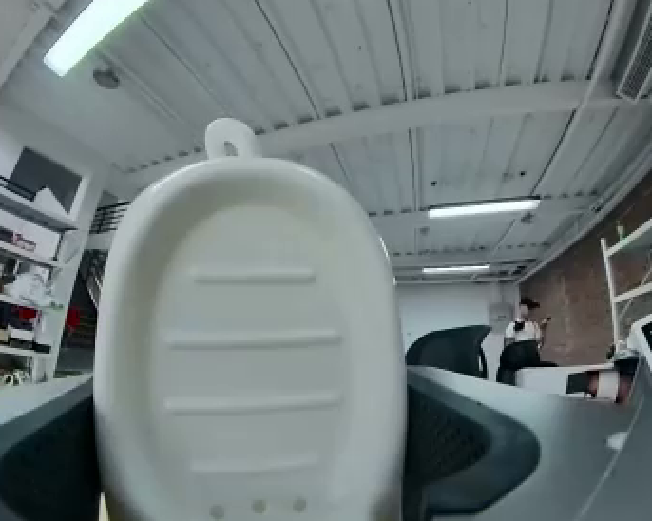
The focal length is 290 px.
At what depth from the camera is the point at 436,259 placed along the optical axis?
5.52 metres

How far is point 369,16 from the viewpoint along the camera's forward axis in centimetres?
137.5

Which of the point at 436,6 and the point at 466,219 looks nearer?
the point at 436,6

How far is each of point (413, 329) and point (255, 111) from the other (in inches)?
217.05

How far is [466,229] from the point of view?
14.376ft

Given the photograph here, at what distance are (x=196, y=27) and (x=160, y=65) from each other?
0.45 metres

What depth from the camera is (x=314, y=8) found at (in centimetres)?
131.1

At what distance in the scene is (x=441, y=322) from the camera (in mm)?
6167

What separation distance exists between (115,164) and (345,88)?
280.5 cm

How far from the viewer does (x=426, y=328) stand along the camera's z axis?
20.373 feet

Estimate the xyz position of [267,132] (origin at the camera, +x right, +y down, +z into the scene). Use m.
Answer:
(-0.492, -1.153, 2.372)

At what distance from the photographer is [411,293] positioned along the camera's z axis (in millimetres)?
6444

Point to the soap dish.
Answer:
(249, 324)

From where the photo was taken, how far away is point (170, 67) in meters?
1.57

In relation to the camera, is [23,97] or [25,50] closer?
[25,50]

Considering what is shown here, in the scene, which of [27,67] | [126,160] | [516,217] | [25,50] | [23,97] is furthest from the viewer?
[516,217]

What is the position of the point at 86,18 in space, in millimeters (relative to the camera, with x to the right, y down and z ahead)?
(-1155, -1264, 823)

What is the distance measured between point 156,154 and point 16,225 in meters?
2.50
